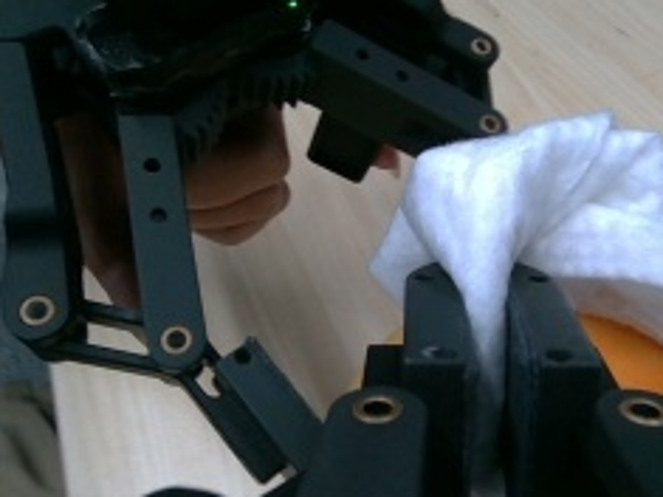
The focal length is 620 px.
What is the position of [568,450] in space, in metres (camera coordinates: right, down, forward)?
(0.029, 0.024, 0.070)

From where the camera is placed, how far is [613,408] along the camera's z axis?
6.4cm

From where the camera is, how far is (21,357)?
1.085 meters

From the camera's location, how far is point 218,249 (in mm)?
281

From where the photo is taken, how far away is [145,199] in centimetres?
12.4

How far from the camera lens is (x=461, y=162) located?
97 mm

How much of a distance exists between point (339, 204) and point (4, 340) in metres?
1.007

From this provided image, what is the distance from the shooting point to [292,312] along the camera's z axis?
252 mm

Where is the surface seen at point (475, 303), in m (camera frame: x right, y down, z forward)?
(0.021, 0.008, 0.087)

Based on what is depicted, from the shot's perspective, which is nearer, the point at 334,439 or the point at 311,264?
the point at 334,439

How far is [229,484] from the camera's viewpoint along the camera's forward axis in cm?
20.8

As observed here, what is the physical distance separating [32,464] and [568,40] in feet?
1.239

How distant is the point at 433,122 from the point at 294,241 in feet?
0.467

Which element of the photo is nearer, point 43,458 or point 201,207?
point 201,207

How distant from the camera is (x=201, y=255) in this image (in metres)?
0.279

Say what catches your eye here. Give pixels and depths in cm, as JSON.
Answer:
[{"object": "wipe", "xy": [579, 210], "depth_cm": 10.6}]

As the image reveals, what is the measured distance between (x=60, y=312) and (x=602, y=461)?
94 mm

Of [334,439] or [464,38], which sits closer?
[334,439]
